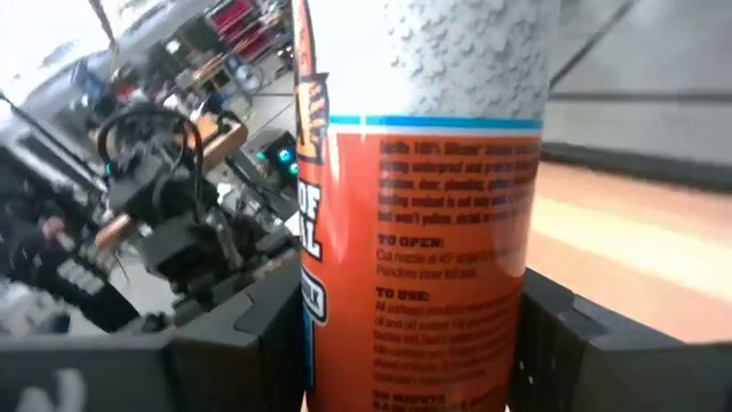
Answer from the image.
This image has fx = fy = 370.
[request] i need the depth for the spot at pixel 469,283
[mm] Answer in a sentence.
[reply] Seen from the camera, the spot at pixel 469,283 lies at a depth of 62 mm.
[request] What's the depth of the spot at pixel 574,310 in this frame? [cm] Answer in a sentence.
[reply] Seen from the camera, the spot at pixel 574,310 lies at a depth of 6.7 cm.
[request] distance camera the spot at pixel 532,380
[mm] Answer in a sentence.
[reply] From the lens, the spot at pixel 532,380 is about 74 mm away.
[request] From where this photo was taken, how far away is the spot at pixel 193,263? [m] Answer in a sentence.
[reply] The spot at pixel 193,263 is at a depth of 0.346 m.
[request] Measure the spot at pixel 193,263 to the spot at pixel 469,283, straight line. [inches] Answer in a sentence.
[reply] The estimated distance from the spot at pixel 469,283 to the spot at pixel 193,263 is 13.3 in.
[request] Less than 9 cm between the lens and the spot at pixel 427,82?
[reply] yes
